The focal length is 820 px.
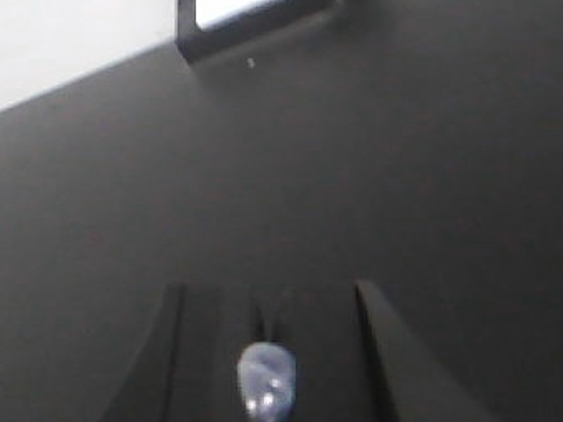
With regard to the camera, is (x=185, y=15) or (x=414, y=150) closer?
(x=414, y=150)

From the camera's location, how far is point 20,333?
0.473m

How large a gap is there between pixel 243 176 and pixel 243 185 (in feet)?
0.034

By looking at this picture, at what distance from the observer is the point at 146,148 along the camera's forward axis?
1.930 feet

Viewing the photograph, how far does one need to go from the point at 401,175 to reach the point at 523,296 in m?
0.111

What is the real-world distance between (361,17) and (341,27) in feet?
0.051

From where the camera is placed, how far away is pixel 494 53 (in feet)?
1.409

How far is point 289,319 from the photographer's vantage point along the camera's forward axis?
10.7 cm

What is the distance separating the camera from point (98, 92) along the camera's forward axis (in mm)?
758

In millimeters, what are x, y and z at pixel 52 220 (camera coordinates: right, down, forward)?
(-162, 6, 580)

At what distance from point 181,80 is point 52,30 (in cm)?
22.0

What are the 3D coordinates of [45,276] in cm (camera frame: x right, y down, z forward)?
(-14.6, 4.0, 51.3)

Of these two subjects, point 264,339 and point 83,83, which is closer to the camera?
point 264,339

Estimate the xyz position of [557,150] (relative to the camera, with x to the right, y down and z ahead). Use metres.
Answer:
(0.115, -0.025, 0.344)

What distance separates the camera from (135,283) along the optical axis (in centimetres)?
44.7

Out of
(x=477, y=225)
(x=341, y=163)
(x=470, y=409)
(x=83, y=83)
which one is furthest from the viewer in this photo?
(x=83, y=83)

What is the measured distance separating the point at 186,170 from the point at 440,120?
0.600 ft

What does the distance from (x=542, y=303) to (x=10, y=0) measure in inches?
26.24

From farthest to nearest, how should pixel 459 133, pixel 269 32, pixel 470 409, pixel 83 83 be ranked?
pixel 83 83
pixel 269 32
pixel 459 133
pixel 470 409

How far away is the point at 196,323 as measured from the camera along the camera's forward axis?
0.107 m

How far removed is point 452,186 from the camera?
14.26 inches

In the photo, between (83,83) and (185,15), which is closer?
(185,15)

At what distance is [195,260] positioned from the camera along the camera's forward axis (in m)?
0.432
